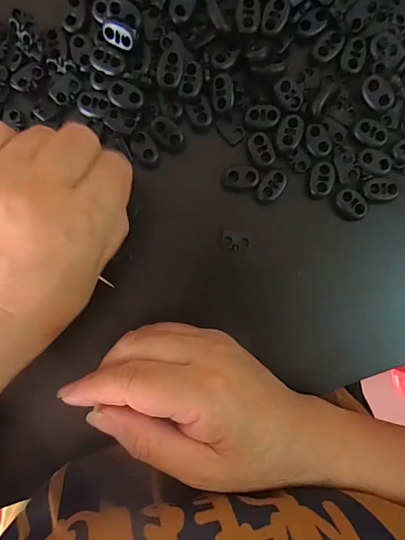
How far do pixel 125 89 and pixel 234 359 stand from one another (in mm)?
159

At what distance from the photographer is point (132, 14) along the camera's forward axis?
220 mm

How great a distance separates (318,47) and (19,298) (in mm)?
212

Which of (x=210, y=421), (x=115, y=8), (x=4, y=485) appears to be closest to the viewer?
(x=210, y=421)

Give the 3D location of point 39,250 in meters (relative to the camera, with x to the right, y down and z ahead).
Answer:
(-0.068, -0.008, 0.161)

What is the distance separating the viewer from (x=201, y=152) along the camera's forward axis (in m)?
0.248

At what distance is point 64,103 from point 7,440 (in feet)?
0.826

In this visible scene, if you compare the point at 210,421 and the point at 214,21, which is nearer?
the point at 210,421

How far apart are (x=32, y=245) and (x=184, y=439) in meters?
0.111

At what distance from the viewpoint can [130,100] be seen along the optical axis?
0.734 feet

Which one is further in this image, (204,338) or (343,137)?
(343,137)

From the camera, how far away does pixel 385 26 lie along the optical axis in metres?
0.231

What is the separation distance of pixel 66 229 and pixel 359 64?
0.192 m

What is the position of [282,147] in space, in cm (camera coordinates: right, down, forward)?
(4.6, -7.1, 23.3)

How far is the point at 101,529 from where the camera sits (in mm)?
172

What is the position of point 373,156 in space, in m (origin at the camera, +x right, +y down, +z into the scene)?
(0.099, -0.066, 0.235)

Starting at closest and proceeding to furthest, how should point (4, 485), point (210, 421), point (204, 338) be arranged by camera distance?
point (210, 421) → point (204, 338) → point (4, 485)

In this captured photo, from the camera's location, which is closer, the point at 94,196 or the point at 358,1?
the point at 94,196

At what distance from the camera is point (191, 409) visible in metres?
0.170

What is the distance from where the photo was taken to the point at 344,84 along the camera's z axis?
0.779 feet

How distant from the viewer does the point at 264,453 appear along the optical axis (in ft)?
0.593

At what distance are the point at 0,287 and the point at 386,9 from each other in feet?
0.824

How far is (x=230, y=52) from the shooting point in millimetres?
230
